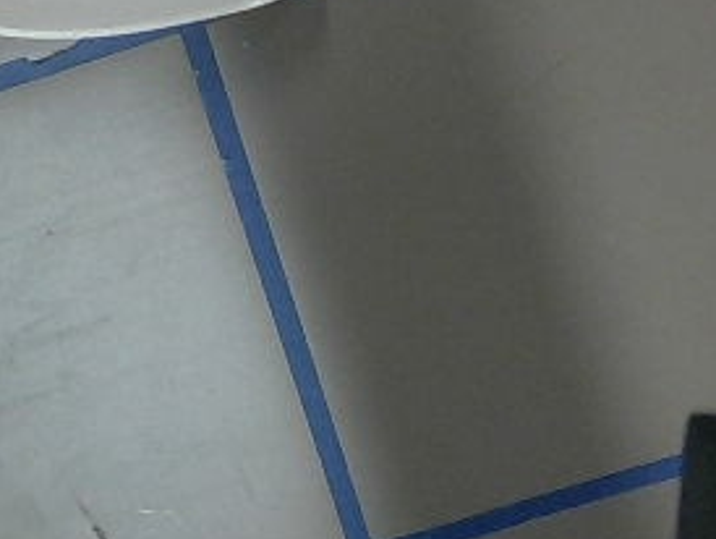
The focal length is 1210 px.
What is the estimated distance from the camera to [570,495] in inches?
20.01

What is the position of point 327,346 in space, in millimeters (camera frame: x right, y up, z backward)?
(-12, -30, -485)

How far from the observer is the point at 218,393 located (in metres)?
0.485

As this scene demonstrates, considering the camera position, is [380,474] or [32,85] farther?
[380,474]

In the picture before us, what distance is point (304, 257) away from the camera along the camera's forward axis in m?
0.477

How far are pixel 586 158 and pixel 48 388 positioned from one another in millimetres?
230

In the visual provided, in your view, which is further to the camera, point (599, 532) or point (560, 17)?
point (599, 532)

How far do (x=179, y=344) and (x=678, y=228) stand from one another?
0.200m

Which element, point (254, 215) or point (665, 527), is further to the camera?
point (665, 527)

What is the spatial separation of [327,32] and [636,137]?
0.126 meters

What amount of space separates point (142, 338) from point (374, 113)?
5.02 inches

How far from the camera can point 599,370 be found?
0.498 m

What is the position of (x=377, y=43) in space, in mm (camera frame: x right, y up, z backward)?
(8, 87, -464)

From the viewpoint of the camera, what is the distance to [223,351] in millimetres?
482

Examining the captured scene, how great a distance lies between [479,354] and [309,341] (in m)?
0.067

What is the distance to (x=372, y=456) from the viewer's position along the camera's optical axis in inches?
19.53

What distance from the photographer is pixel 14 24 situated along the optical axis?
0.429 meters

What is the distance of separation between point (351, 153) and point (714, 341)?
6.37 inches

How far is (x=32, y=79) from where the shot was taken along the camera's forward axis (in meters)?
0.453

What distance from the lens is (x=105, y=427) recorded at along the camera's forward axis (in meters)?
0.484

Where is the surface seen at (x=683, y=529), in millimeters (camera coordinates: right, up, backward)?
(37, -30, -148)
